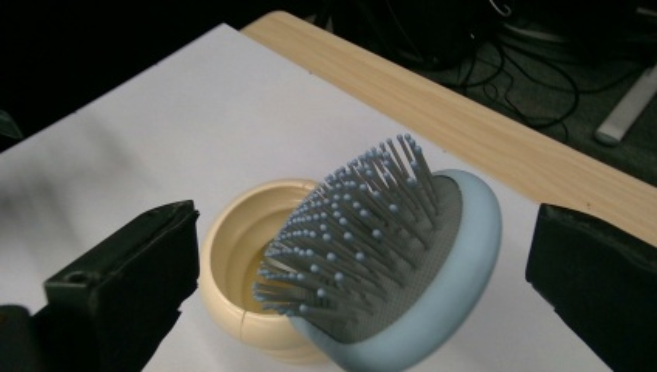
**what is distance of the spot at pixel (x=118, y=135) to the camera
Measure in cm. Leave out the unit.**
40.9

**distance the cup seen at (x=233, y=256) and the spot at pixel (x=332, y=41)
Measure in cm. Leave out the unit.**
39.1

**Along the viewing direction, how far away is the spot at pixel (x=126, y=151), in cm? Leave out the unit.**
39.3

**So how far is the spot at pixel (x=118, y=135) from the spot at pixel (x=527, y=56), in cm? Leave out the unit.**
155.3

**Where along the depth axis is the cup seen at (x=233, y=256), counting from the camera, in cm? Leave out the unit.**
21.2

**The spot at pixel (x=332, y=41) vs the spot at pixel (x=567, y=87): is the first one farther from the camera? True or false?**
False.

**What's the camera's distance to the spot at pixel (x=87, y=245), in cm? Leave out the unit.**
32.5

